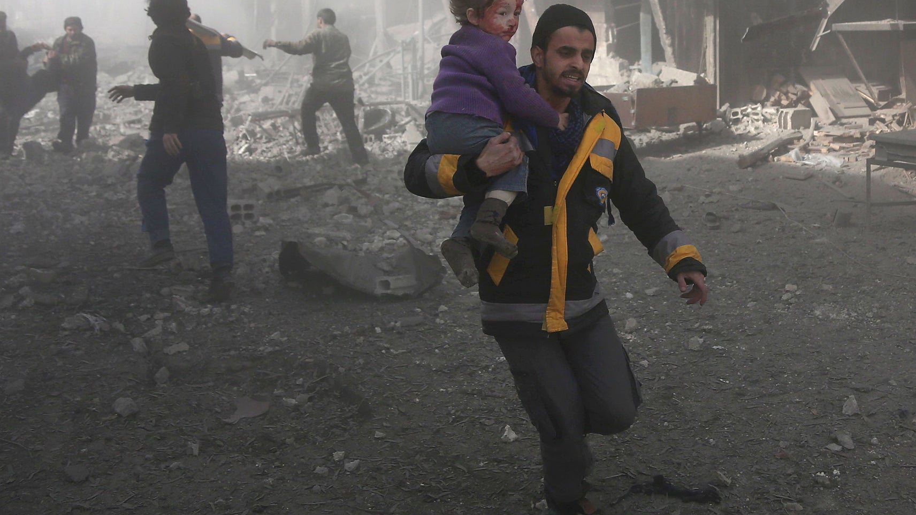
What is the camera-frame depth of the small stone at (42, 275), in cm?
557.8
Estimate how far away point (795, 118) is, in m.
10.141
